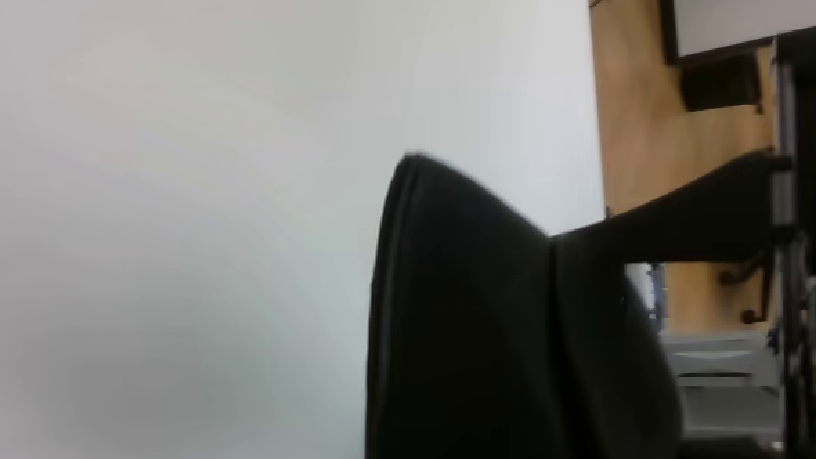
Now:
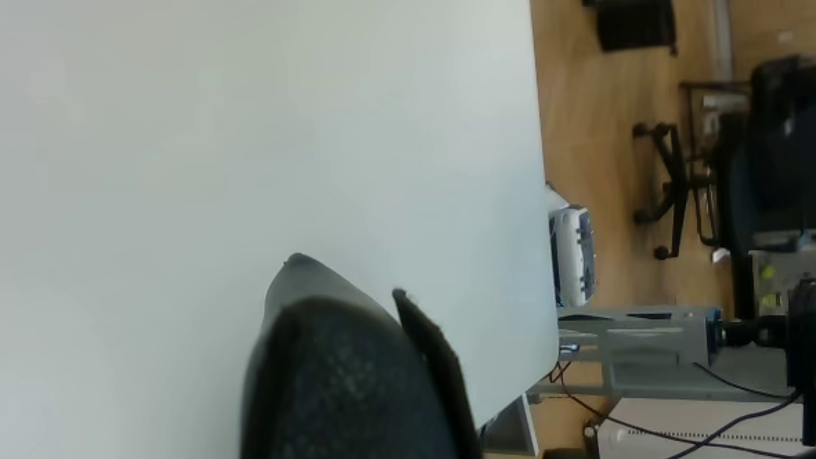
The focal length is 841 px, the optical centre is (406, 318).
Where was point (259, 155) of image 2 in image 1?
[307, 102]
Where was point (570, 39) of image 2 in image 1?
[652, 97]
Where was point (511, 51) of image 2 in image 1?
[568, 54]
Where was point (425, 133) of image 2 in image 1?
[475, 114]
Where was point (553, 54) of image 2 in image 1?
[634, 111]
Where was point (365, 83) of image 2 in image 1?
[416, 56]
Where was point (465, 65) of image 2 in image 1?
[519, 58]
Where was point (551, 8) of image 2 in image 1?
[632, 67]
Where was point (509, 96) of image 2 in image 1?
[566, 95]
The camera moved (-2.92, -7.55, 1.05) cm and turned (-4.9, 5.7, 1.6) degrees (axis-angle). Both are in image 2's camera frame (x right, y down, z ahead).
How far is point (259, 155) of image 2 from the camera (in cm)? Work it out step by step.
In image 1: (307, 102)
Lens distortion: small
With the camera's turn undone = (307, 102) rotated by (4.9, -5.7, -1.6) degrees = (210, 23)
Disparity in y = 23 - 155 = -132 px
Pixels from centre = 23 - 318 = -295 px
Depth = (focal length * move down - pixels from centre * move ahead) / disparity = (841 * (-7.55) - (-295) * 1.05) / (-132) = (-6349.55 - (-309.75)) / (-132) = -6039.8 / (-132) = 45.8 cm
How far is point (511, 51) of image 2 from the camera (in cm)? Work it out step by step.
In image 1: (568, 54)
Lens distortion: small
With the camera's turn undone = (568, 54) rotated by (4.9, -5.7, -1.6) degrees = (478, -27)
Disparity in y = -27 - 51 = -78 px
Pixels from centre = -27 - 318 = -345 px
Depth = (focal length * move down - pixels from centre * move ahead) / disparity = (841 * (-7.55) - (-345) * 1.05) / (-78) = (-6349.55 - (-362.25)) / (-78) = -5987.3 / (-78) = 76.8 cm
